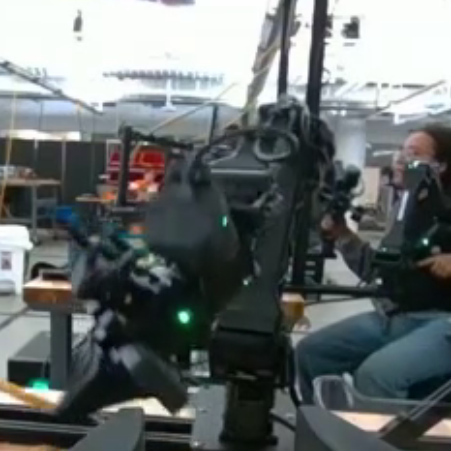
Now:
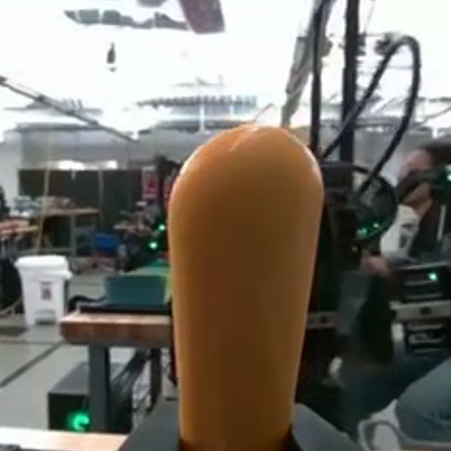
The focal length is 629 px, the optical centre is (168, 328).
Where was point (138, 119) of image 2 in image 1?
[103, 90]
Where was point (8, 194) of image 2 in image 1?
out of view
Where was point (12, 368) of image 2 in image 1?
out of view
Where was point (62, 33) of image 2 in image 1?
out of view
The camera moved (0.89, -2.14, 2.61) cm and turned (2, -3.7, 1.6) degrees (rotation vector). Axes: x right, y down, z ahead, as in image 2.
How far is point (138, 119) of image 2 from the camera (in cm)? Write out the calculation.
Match in image 1: (103, 90)
Lens distortion: small
Without the rotation = (103, 90) rotated by (-2, 3.7, -1.6) degrees = (138, 117)
Shift in y = 117 - 119 = -2 px, too small to triangulate
Depth ≈ 526.3 cm
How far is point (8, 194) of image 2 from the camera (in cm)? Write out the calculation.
Match in image 1: out of view, so can't triangulate
Depth ≈ 553.7 cm
